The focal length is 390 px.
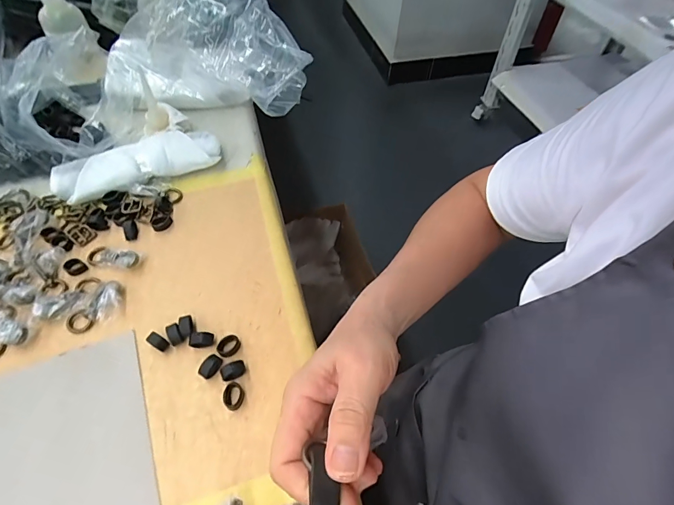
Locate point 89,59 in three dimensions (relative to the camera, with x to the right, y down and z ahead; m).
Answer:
(-0.387, -0.302, 0.618)

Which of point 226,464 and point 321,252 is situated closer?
point 226,464

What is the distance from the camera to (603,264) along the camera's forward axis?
0.213m

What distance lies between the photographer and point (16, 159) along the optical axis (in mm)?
471

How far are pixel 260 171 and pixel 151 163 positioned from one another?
0.130m

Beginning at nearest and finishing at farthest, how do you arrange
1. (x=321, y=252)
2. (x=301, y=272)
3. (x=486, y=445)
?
(x=486, y=445)
(x=301, y=272)
(x=321, y=252)

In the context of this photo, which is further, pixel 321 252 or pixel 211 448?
pixel 321 252

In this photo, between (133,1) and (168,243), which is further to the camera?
(133,1)

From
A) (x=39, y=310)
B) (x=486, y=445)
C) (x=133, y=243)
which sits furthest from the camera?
(x=133, y=243)

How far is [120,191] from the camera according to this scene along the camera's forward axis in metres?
0.472

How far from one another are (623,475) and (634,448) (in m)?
0.016

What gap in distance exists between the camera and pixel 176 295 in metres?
0.394

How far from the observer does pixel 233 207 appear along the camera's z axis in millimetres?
468

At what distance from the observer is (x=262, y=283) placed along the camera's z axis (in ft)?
1.322

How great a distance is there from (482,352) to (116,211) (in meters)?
0.417

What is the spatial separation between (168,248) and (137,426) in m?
0.185

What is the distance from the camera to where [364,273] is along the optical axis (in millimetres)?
1312

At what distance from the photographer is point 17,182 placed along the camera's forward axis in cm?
48.9

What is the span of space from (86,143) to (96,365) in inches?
10.73

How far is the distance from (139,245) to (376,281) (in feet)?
0.919

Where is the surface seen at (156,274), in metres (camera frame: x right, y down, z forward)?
(-0.189, 0.023, 0.412)

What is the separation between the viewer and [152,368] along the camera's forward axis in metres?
0.351

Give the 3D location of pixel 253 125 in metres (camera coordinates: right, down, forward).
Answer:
(-0.121, -0.185, 0.573)
